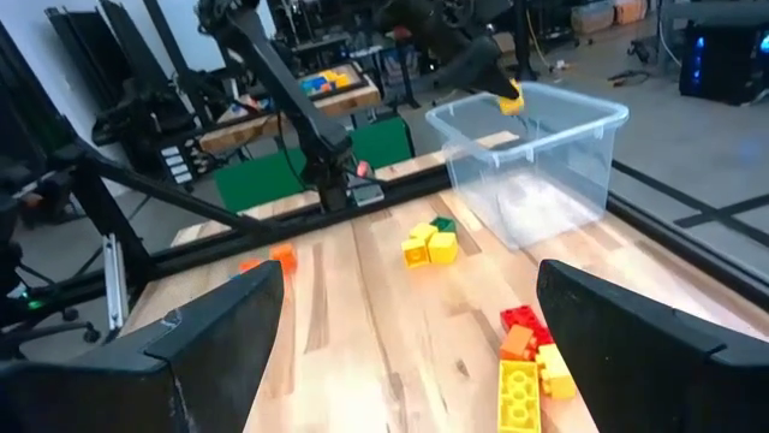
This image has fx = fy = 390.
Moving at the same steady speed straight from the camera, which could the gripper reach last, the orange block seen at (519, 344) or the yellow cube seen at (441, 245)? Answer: The yellow cube.
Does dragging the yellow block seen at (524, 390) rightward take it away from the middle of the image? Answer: Yes.
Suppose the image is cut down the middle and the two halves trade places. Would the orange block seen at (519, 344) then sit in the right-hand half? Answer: No.
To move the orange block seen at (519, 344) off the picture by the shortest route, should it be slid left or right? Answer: Right.
